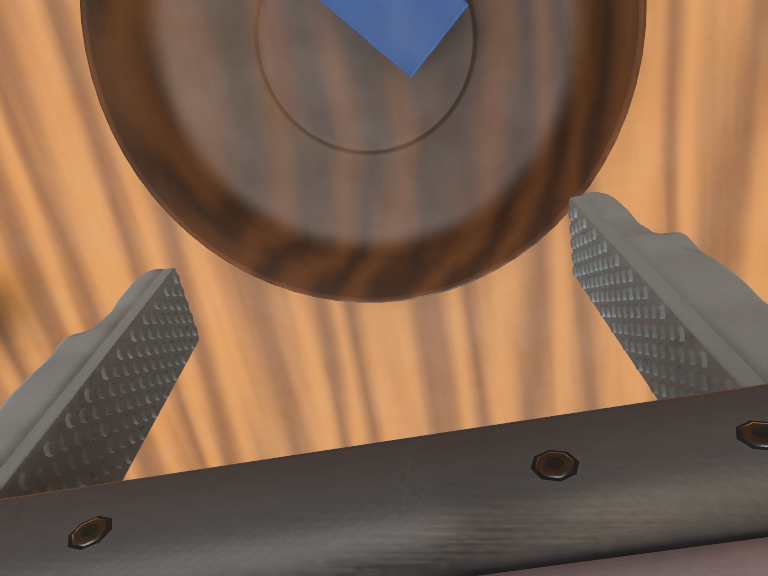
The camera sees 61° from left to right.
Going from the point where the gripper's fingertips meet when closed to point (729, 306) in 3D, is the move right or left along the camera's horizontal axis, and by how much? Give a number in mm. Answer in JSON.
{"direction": "right", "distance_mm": 60}

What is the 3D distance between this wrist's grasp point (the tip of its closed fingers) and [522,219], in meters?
0.31

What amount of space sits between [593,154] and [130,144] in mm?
321

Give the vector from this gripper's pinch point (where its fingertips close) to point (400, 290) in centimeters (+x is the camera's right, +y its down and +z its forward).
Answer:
(1.5, 0.7, 30.8)

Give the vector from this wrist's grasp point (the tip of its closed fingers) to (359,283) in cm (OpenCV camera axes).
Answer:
(-1.6, 0.1, 31.6)

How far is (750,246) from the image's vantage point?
518 millimetres

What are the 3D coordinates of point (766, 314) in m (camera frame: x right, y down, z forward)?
(0.061, 0.004, 0.105)

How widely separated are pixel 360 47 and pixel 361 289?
17.7 cm

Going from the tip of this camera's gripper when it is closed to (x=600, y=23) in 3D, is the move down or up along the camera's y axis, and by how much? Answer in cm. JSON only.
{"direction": "up", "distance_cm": 16.7}

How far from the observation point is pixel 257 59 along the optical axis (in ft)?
1.58

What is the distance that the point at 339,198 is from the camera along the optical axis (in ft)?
1.68

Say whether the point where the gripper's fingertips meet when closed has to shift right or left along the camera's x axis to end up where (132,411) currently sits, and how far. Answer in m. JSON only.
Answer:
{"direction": "left", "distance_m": 0.054}

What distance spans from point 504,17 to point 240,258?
25.6cm

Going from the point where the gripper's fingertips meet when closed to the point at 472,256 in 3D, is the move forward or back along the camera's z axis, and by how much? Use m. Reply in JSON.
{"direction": "forward", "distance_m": 0.301}

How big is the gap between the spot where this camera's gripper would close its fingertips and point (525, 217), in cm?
30.9

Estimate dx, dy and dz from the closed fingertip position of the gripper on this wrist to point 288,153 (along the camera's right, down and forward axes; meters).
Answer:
(-0.071, -0.099, 0.318)

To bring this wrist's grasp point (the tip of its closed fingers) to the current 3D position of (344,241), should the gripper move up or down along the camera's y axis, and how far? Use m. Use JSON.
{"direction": "up", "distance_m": 0.032}

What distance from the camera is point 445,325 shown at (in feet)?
1.88

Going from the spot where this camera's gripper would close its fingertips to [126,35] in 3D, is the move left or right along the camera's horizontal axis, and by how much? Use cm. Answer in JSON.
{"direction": "left", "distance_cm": 17.4}

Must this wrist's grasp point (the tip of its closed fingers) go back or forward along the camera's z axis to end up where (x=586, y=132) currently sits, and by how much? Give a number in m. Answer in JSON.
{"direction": "forward", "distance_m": 0.259}
